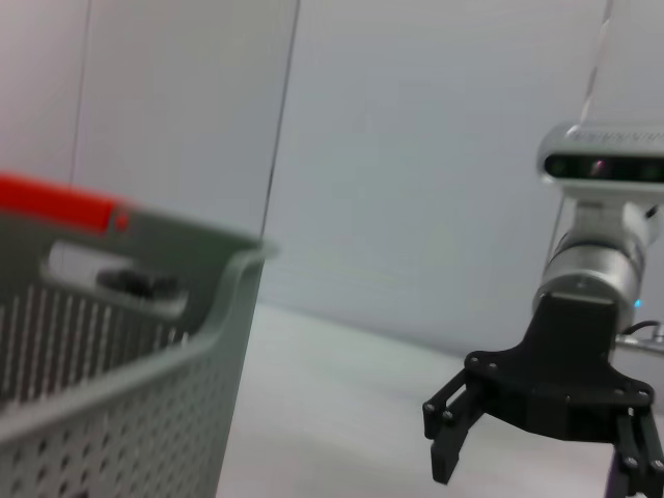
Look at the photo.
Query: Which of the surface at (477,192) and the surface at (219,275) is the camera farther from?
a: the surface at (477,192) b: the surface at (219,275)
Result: a
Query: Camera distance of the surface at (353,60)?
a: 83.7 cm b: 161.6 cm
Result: a
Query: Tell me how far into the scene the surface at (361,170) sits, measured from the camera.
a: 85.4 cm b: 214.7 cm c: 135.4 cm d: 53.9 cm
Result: a
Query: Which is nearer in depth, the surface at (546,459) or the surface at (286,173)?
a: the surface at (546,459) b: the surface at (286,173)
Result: a
